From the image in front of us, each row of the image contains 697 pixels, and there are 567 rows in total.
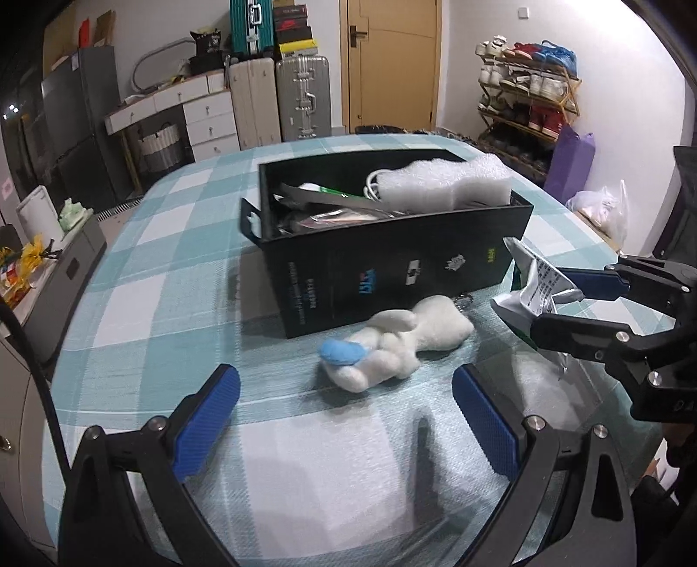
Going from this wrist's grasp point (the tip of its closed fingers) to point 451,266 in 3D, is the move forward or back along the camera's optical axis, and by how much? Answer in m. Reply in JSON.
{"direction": "forward", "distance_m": 0.032}

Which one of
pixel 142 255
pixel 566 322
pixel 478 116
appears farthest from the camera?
pixel 478 116

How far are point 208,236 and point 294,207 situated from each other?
0.449 feet

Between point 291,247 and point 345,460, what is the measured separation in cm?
10.6

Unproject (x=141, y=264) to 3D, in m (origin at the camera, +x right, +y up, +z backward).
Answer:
(-0.220, 0.028, -0.223)

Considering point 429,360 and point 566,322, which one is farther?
point 429,360

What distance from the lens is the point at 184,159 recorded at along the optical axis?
1.545 meters

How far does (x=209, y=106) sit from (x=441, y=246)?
6.260 feet

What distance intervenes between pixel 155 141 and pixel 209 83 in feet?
1.765

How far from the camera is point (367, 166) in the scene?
217 mm

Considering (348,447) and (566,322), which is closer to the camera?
(566,322)

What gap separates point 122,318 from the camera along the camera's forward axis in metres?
0.172

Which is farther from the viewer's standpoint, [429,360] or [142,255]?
[142,255]

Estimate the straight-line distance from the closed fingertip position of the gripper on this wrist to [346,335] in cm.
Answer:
3.7

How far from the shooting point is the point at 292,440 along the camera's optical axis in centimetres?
12.0

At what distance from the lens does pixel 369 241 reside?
0.129m

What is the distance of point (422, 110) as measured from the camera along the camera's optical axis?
2.079 metres

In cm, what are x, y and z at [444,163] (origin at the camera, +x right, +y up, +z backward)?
(6.7, 8.8, -16.2)

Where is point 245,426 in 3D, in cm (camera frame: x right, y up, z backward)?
(-5.5, -7.4, -12.4)

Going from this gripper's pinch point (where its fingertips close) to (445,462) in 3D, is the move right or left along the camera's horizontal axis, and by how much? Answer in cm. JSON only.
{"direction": "right", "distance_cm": 5.1}

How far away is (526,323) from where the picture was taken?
4.41 inches

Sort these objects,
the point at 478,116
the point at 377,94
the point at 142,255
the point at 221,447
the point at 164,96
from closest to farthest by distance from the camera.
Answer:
1. the point at 221,447
2. the point at 142,255
3. the point at 164,96
4. the point at 478,116
5. the point at 377,94

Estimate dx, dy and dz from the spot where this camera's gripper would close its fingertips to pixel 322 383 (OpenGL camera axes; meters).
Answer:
(-0.014, -0.017, -0.014)

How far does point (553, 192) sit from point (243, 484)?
1.576m

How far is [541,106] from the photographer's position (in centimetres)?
88.9

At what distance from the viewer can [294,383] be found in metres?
0.144

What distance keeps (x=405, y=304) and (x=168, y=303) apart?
0.186 meters
